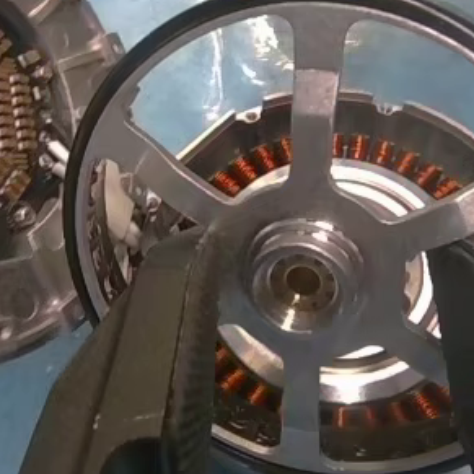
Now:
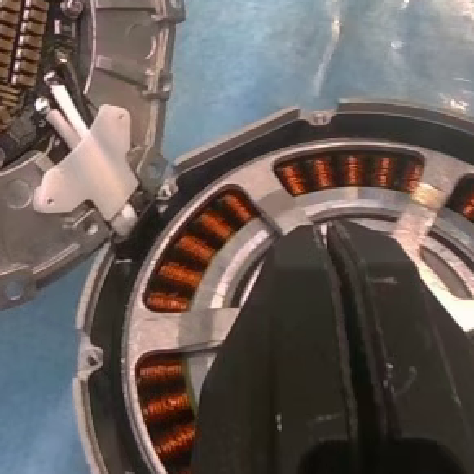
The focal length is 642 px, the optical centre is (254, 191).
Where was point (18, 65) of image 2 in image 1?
[20, 134]
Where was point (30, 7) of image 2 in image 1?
[14, 83]
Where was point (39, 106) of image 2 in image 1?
[43, 162]
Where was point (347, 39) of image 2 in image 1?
[230, 45]
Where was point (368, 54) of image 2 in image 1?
[251, 53]
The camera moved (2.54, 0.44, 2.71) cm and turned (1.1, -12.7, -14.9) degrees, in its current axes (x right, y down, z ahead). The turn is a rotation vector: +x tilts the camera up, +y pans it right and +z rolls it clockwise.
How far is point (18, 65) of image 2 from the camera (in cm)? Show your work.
Match in image 1: (20, 134)
Lens distortion: small
Without the rotation = (20, 134) rotated by (-1.1, 12.7, 14.9) degrees = (190, 112)
Disparity in x = 190 - 18 = 172 px
Pixels from centre = 190 - 254 = -64 px
Depth = (focal length × move right - pixels from centre × move ahead) / disparity = (642 × 2.54 - (-64) × 2.71) / 172 = (1630.68 - (-173.44)) / 172 = 1804.12 / 172 = 10.5 cm
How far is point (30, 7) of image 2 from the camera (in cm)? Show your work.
Match in image 1: (14, 83)
Lens distortion: small
Without the rotation = (14, 83) rotated by (-1.1, 12.7, 14.9) degrees = (197, 63)
Disparity in x = 197 - 30 = 167 px
Pixels from centre = 197 - 254 = -57 px
Depth = (focal length × move right - pixels from centre × move ahead) / disparity = (642 × 2.54 - (-57) × 2.71) / 167 = (1630.68 - (-154.47)) / 167 = 1785.15 / 167 = 10.7 cm
